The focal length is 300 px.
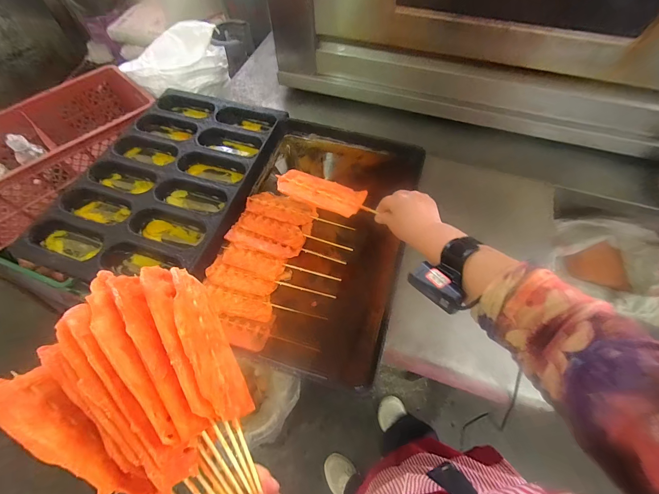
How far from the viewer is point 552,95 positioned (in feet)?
2.506

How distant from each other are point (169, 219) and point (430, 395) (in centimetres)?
111.4

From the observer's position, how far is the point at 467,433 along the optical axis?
1.150 metres

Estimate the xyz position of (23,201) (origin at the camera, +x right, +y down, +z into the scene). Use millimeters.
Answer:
(-904, -134, 875)

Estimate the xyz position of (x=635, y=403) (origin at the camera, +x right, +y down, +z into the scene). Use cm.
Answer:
(20.8, 10.6, 20.1)

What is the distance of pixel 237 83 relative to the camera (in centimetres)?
104.7

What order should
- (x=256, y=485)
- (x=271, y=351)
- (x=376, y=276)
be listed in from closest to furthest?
(x=256, y=485)
(x=271, y=351)
(x=376, y=276)

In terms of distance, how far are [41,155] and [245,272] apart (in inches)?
30.97

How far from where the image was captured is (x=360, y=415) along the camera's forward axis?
3.804 ft

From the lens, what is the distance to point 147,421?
0.236 meters

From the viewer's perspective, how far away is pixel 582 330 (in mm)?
259

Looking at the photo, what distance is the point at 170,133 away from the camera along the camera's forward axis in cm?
86.9

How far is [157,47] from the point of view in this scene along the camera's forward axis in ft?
3.519

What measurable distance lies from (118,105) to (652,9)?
5.335ft

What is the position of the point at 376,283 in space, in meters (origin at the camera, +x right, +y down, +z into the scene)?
(0.097, 0.076, 0.614)

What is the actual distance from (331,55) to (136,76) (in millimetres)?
710

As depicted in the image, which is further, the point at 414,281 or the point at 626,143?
the point at 626,143

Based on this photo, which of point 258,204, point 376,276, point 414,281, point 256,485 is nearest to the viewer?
point 256,485

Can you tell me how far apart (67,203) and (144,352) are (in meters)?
0.680

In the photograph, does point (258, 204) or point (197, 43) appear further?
point (197, 43)

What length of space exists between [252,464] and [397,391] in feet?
3.477

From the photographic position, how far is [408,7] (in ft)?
2.306

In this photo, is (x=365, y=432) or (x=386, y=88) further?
(x=365, y=432)
